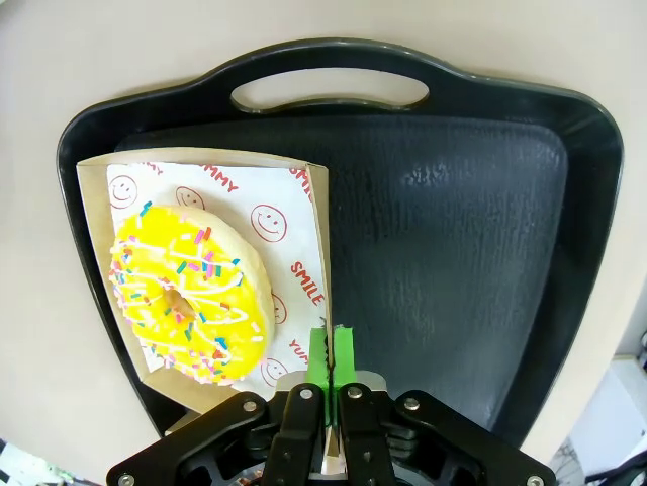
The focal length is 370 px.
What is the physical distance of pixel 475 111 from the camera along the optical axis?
148 mm

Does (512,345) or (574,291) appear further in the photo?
(512,345)

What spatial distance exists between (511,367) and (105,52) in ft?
1.03

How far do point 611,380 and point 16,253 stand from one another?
6.433ft

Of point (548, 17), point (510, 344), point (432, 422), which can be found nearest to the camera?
point (432, 422)

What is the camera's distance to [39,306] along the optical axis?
238 mm

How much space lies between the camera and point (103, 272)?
0.17 m

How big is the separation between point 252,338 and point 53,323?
0.22 m

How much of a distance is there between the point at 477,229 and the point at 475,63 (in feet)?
0.27

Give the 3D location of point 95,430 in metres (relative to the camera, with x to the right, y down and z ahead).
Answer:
(-0.255, 0.199, 0.320)

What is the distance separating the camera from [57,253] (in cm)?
21.1

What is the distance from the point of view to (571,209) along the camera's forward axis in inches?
6.46

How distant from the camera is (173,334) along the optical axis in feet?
0.53

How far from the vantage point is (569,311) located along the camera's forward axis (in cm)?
17.6

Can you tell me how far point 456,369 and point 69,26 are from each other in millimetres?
318

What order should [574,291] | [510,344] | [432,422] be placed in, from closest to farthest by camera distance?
[432,422] → [574,291] → [510,344]

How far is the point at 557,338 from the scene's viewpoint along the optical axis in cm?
18.7

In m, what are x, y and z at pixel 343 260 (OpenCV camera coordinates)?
(0.010, 0.004, 0.192)

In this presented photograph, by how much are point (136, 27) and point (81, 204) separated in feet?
0.32

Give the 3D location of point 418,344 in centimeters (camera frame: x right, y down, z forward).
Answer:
(5.7, 5.6, 21.4)

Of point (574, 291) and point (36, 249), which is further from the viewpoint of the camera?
point (36, 249)

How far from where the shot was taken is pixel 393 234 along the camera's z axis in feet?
0.60
